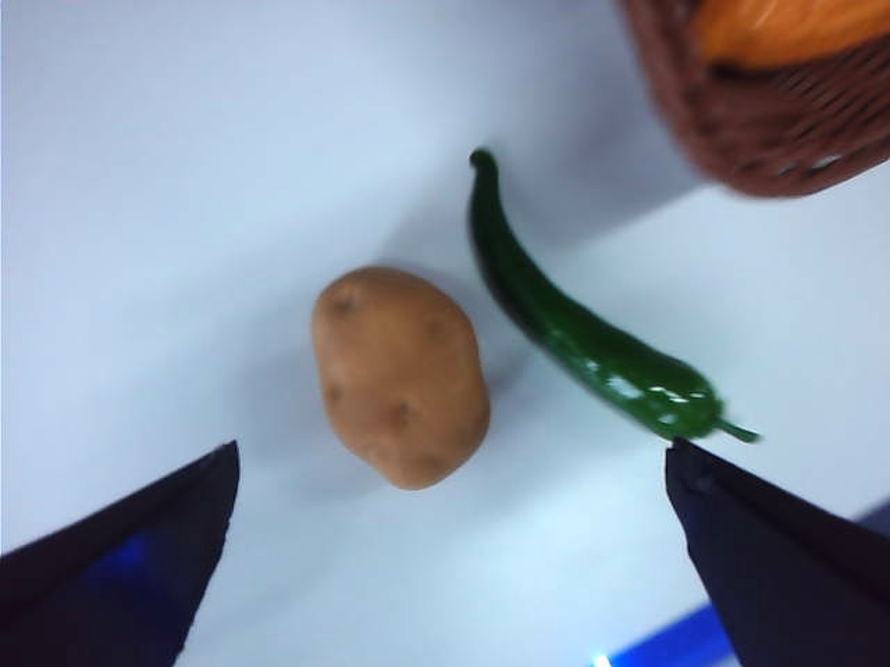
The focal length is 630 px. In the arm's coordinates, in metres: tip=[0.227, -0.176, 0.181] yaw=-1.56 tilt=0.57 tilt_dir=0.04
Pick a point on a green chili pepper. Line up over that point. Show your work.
Green chili pepper: at (583, 342)
Spot straight below the gripper: (464, 466)
Gap right in the image ≈ 0.050 m
Gap up in the image ≈ 0.048 m
Image right, in the arm's axes = (cos(yaw), sin(yaw)) = (cos(-1.56), sin(-1.56)) = (0.011, -1.000)
Image up, in the arm's axes = (-sin(yaw), cos(yaw)) = (1.000, 0.011)
Move = gap right × image right + gap up × image up = 0.050 × (0.011, -1.000) + 0.048 × (1.000, 0.011) = (0.049, -0.049) m
Target = tip + move = (0.227, -0.176) + (0.049, -0.049) = (0.276, -0.225) m
Distance to move = √(0.049² + (-0.049)²) = 0.069 m
Lined up to begin with (within 0.02 m)? 0.069 ≥ 0.02, so no
